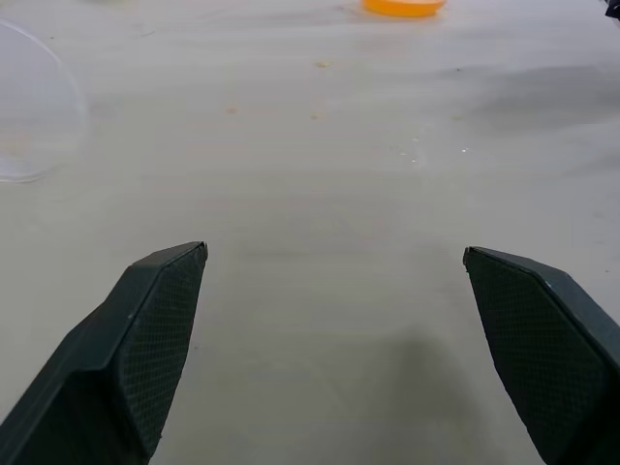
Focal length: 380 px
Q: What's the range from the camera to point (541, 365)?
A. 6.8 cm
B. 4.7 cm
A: A
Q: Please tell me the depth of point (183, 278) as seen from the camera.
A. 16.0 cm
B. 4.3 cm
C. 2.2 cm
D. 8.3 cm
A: D
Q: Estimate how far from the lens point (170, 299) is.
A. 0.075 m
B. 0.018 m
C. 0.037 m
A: A
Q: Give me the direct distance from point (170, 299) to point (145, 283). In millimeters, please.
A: 7 mm
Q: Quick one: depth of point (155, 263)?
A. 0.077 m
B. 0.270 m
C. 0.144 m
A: A
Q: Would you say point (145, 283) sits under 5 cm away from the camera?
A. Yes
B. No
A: B
